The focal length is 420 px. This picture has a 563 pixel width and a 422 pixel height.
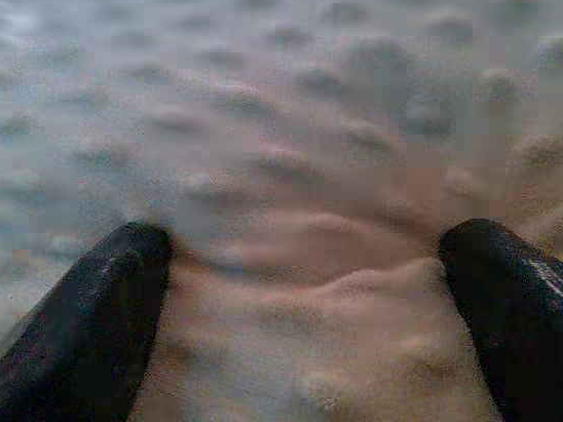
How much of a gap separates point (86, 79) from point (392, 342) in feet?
0.35

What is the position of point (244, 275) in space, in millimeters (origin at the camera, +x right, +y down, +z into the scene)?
(-8, 15, 93)

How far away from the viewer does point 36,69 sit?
0.387ft

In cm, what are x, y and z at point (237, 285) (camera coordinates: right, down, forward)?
(-1.0, 1.7, 9.2)

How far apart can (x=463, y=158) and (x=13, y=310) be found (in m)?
0.11

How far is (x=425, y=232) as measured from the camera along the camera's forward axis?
0.329 feet

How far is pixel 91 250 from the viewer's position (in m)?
0.08

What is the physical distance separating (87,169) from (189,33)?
1.94 inches

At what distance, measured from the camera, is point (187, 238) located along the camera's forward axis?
3.76 inches

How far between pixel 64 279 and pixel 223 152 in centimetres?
4.5

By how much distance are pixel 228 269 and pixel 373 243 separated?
0.03 meters

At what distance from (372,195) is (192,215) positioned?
43 millimetres

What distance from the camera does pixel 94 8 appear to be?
12.3 centimetres

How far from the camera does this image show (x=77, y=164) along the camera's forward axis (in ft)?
0.33

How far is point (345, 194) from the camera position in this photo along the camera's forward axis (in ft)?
0.33

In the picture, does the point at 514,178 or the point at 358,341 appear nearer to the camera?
the point at 358,341

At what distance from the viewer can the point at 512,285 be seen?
0.242 feet

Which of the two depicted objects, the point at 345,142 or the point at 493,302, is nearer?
the point at 493,302

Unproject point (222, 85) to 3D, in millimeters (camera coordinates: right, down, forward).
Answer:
(-15, -32, 105)

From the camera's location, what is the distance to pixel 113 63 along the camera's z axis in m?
0.12
